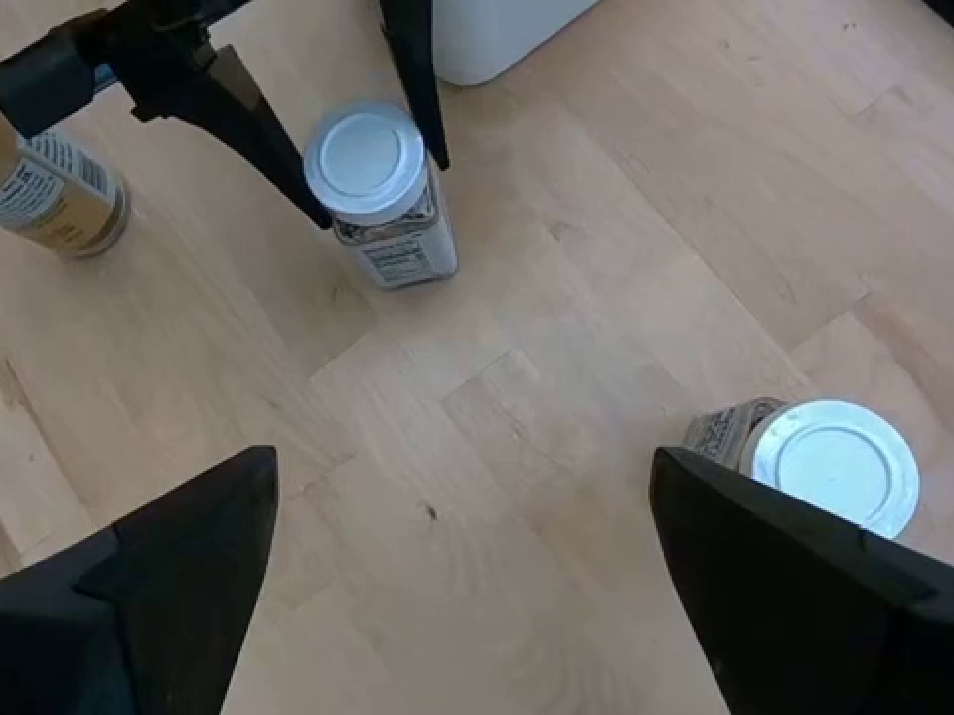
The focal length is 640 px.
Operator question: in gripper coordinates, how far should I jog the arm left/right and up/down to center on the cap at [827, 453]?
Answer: 11.2cm right; 3.4cm down.
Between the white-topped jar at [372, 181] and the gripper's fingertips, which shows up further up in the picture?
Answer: The white-topped jar at [372, 181].
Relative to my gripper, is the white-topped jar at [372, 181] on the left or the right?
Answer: Left.
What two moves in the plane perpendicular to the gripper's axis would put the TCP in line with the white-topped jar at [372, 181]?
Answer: 2.2cm left; 3.5cm up.
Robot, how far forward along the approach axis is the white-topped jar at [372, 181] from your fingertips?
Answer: 13.7cm.
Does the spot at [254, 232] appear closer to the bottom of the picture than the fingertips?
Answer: No.
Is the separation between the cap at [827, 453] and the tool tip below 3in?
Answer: No.
